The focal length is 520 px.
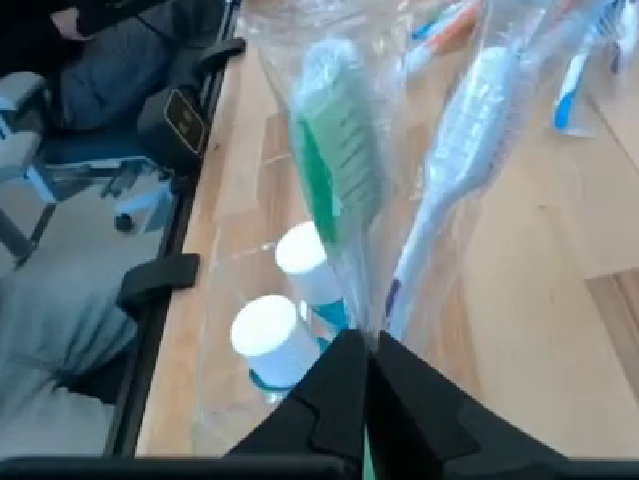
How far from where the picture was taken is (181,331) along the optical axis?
1.018ft

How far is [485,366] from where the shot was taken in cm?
22.7

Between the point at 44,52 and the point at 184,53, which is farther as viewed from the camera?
the point at 184,53

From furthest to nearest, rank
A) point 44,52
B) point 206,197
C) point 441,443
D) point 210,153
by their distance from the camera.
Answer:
1. point 44,52
2. point 210,153
3. point 206,197
4. point 441,443

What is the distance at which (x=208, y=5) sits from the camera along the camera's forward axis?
1.198 metres

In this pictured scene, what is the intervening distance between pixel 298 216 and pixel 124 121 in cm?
115.2

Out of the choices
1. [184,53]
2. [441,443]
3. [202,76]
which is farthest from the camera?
[184,53]

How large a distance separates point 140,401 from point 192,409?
37 mm

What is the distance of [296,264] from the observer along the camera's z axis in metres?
0.174

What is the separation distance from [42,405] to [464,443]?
0.693m

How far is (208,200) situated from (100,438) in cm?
34.5

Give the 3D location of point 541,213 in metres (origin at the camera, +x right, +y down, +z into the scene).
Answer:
(0.114, -0.013, 0.270)

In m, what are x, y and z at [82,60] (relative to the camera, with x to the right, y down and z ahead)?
(-0.571, -0.432, 1.269)

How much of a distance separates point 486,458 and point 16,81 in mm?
1301

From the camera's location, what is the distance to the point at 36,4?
1.183 m

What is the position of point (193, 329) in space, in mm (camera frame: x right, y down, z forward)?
(-75, 53, 308)

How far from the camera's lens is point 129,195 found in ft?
6.253

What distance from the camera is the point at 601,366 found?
209 millimetres

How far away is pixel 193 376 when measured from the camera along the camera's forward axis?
284 mm

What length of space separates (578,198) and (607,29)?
13.7 cm

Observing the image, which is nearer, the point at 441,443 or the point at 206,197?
the point at 441,443

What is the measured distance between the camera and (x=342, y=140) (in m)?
0.104

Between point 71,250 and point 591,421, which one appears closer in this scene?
point 591,421
